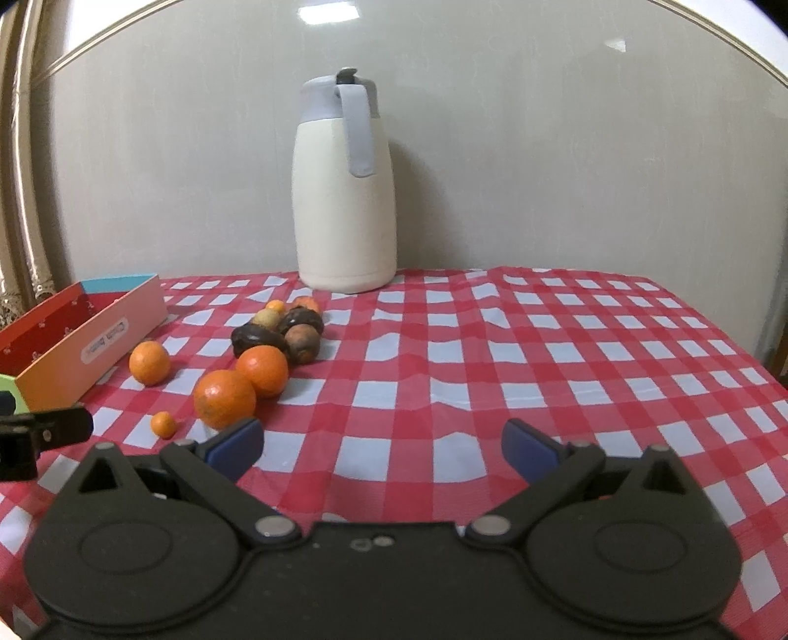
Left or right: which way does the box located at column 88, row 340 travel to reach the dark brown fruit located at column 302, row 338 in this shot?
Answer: right
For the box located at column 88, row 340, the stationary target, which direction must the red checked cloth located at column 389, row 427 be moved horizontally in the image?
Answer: left
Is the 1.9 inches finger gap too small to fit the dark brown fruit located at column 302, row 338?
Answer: no
